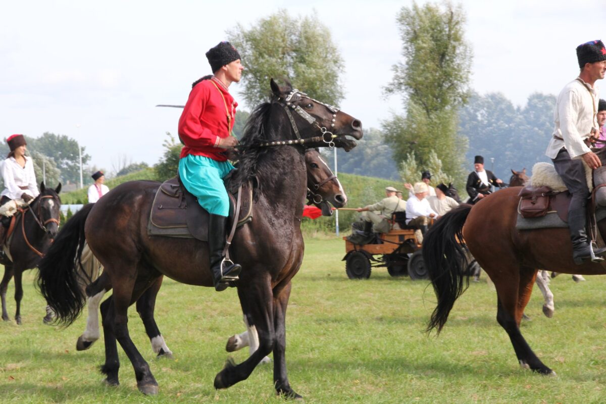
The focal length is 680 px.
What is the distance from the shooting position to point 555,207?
6.88 metres

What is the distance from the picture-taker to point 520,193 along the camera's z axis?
7180mm

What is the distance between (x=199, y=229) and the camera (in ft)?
19.5

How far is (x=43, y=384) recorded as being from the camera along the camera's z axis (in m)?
6.65

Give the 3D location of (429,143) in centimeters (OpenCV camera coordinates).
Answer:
(860, -396, 4647)

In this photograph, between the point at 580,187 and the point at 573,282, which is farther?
the point at 573,282

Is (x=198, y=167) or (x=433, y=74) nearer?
(x=198, y=167)

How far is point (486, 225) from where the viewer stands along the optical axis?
739 centimetres

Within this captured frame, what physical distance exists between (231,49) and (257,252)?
1898 millimetres

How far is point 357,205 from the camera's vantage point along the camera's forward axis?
44.0 metres

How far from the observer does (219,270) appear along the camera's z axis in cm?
566

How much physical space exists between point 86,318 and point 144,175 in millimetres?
54697

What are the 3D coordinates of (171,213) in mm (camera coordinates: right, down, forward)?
(-1175, 106, 6105)

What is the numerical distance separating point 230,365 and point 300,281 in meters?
11.0

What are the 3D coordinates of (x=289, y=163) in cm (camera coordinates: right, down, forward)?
(-12, -34, 597)

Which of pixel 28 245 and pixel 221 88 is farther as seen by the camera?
pixel 28 245

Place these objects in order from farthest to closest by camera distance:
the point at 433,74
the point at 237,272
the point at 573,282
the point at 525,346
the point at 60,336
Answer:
the point at 433,74
the point at 573,282
the point at 60,336
the point at 525,346
the point at 237,272

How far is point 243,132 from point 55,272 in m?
2.74

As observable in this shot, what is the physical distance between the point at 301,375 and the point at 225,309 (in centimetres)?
551

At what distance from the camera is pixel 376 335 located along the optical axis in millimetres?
9180

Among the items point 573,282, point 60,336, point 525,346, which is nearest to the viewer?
point 525,346

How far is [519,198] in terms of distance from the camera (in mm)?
7219

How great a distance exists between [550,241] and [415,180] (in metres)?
34.6
